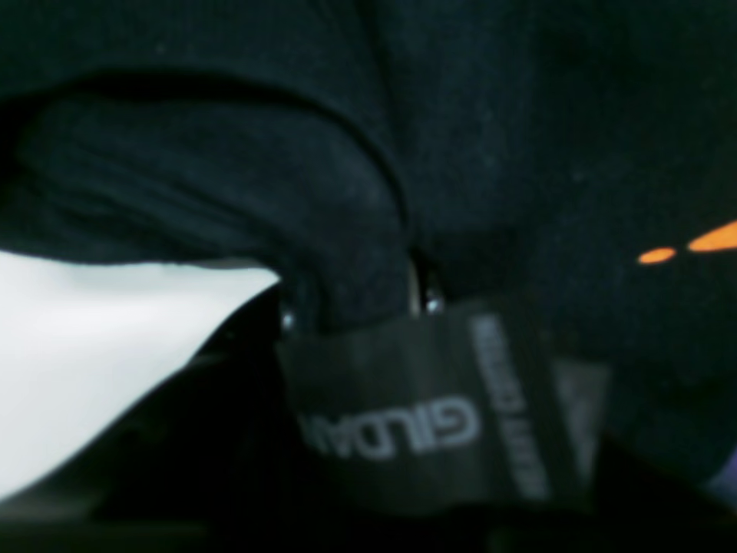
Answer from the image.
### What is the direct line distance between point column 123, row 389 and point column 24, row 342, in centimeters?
About 3.0 cm.

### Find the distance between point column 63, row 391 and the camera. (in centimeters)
That's 11.7 cm.

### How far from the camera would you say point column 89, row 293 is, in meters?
Approximately 0.109 m.

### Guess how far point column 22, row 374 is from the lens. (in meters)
It's roughly 0.115 m from the lens.

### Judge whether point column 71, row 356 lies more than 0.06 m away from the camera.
yes

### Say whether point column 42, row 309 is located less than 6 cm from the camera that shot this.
no

